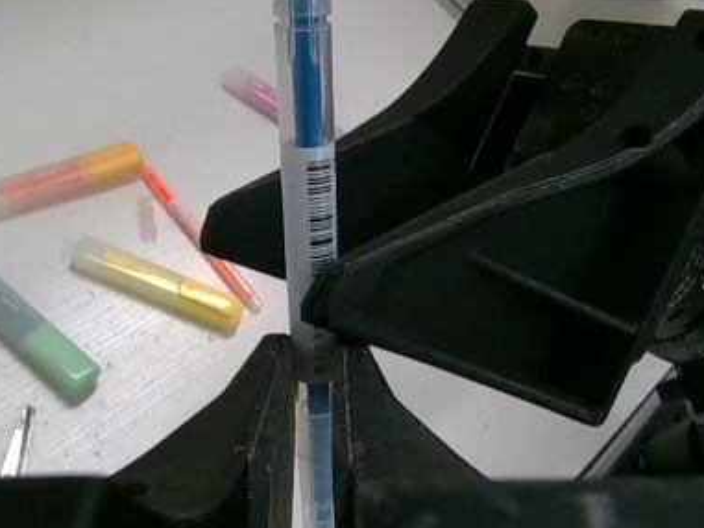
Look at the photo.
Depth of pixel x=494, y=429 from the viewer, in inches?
About 21.0 in.
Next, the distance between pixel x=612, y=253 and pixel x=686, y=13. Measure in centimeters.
Around 6.1 cm, point to point.
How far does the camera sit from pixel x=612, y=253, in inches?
6.8 in, roughly.
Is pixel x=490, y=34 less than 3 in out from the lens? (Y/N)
N.
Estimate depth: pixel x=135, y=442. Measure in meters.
Approximately 0.436 m.
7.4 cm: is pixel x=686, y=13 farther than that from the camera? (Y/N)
Y.
